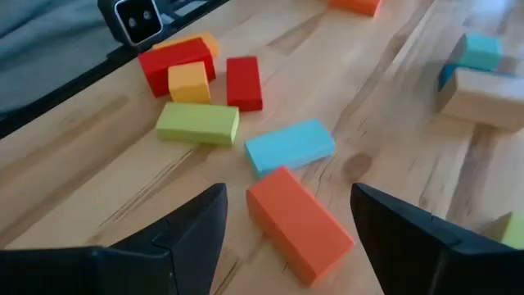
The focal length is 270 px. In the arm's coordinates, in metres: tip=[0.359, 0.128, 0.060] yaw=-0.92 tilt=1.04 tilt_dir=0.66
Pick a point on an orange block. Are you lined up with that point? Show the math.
Orange block: pixel (308, 234)
Where the gripper would land if it went straight down: (287, 233)
Offset right in the image ≈ 0.011 m
Offset up in the image ≈ -0.001 m
Image right, in the arm's axes = (cos(yaw), sin(yaw)) = (cos(-0.92), sin(-0.92)) = (0.606, -0.796)
Image up, in the arm's axes = (-sin(yaw), cos(yaw)) = (0.796, 0.606)
Move = offset right × image right + offset up × image up = 0.011 × (0.606, -0.796) + (-0.001) × (0.796, 0.606) = (0.006, -0.009) m
Target = tip + move = (0.359, 0.128) + (0.006, -0.009) = (0.365, 0.119) m
Length of the move = √(0.006² + (-0.009)²) = 0.011 m
Lined up (within 0.02 m)? 0.011 < 0.02, so yes
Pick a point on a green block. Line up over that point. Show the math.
Green block: pixel (191, 122)
Where the gripper would land if it went straight down: (287, 233)
Offset right in the image ≈ -0.069 m
Offset up in the image ≈ 0.091 m
Image right, in the arm's axes = (cos(yaw), sin(yaw)) = (cos(-0.92), sin(-0.92)) = (0.606, -0.796)
Image up, in the arm's axes = (-sin(yaw), cos(yaw)) = (0.796, 0.606)
Move = offset right × image right + offset up × image up = -0.069 × (0.606, -0.796) + 0.091 × (0.796, 0.606) = (0.031, 0.110) m
Target = tip + move = (0.359, 0.128) + (0.031, 0.110) = (0.390, 0.238) m
Length of the move = √(0.031² + 0.110²) = 0.114 m
Lined up already (within 0.02 m)? 0.114 ≥ 0.02, so no
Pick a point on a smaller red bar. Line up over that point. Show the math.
Smaller red bar: pixel (244, 89)
Where the gripper would land if it went straight down: (287, 233)
Offset right in the image ≈ -0.031 m
Offset up in the image ≈ 0.128 m
Image right, in the arm's axes = (cos(yaw), sin(yaw)) = (cos(-0.92), sin(-0.92)) = (0.606, -0.796)
Image up, in the arm's axes = (-sin(yaw), cos(yaw)) = (0.796, 0.606)
Move = offset right × image right + offset up × image up = -0.031 × (0.606, -0.796) + 0.128 × (0.796, 0.606) = (0.083, 0.102) m
Target = tip + move = (0.359, 0.128) + (0.083, 0.102) = (0.442, 0.230) m
Length of the move = √(0.083² + 0.102²) = 0.132 m
Lined up already (within 0.02 m)? 0.132 ≥ 0.02, so no
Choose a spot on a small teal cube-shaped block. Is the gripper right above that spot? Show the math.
Small teal cube-shaped block: pixel (481, 52)
Where the gripper would land if it went straight down: (287, 233)
Offset right in the image ≈ 0.178 m
Offset up in the image ≈ 0.160 m
Image right, in the arm's axes = (cos(yaw), sin(yaw)) = (cos(-0.92), sin(-0.92)) = (0.606, -0.796)
Image up, in the arm's axes = (-sin(yaw), cos(yaw)) = (0.796, 0.606)
Move = offset right × image right + offset up × image up = 0.178 × (0.606, -0.796) + 0.160 × (0.796, 0.606) = (0.235, -0.045) m
Target = tip + move = (0.359, 0.128) + (0.235, -0.045) = (0.594, 0.083) m
Length of the move = √(0.235² + (-0.045)²) = 0.239 m
Lined up (within 0.02 m)? 0.239 ≥ 0.02, so no
